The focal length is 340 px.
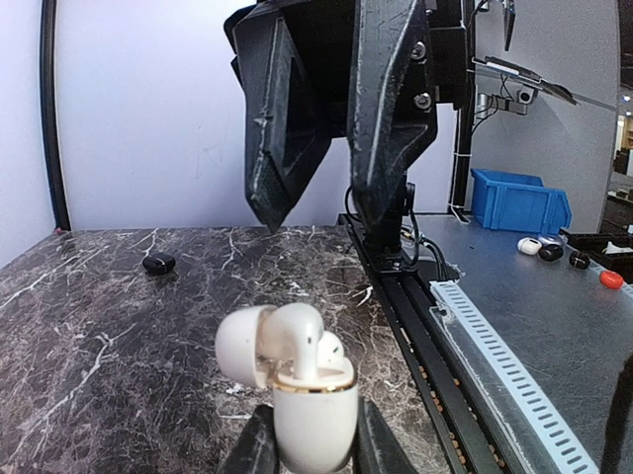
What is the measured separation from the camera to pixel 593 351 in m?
0.295

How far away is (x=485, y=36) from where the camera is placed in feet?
2.395

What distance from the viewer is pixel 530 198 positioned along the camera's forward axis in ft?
2.113

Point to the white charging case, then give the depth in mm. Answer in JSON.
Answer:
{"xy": [314, 420], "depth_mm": 70}

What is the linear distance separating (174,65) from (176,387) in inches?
25.87

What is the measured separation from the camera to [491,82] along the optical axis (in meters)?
0.719

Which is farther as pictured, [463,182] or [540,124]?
[540,124]

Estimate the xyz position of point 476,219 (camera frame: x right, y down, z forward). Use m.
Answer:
(0.406, -0.046, 0.754)

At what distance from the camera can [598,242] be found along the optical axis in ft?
1.898

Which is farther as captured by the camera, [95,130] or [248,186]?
[95,130]

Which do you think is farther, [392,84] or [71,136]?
[71,136]

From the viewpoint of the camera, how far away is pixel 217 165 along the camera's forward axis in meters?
0.733

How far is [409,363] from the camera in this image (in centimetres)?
32.2

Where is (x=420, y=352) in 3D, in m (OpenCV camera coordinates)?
(0.121, 0.122, 0.339)

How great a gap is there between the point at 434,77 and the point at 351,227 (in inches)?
22.78

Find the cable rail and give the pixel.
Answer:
(496,355)

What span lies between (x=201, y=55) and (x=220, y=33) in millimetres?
65

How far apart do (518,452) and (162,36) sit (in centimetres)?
89.9

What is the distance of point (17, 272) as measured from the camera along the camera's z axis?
474 millimetres
